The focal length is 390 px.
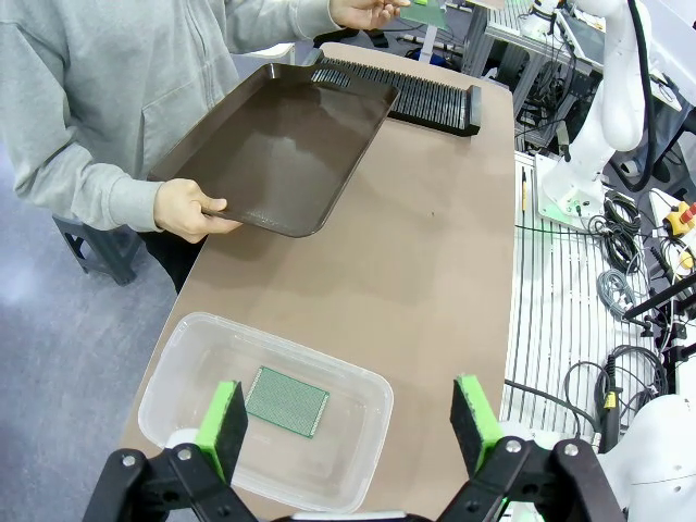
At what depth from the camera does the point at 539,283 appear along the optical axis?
895 mm

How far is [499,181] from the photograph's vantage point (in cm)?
85.6

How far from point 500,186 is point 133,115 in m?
0.765

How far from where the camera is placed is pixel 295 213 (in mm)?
526

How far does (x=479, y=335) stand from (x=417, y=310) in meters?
0.123

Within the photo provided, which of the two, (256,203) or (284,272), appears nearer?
(256,203)

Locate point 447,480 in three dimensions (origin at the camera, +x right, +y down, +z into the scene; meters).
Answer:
(0.156, 0.340, 0.545)

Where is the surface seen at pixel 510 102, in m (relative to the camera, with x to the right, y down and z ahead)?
(0.473, -0.476, 1.016)

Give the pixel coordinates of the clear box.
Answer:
(359, 468)

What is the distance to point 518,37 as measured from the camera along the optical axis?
1556 millimetres

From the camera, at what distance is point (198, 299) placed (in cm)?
65.2

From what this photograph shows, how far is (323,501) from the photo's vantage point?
0.479 m

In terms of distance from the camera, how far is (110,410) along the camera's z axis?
1303 millimetres

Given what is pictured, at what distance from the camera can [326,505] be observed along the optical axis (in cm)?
45.4

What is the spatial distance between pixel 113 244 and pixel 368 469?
1406 millimetres

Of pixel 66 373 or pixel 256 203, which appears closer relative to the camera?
pixel 256 203

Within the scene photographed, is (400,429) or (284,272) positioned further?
(284,272)

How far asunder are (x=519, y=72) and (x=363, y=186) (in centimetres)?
208.3
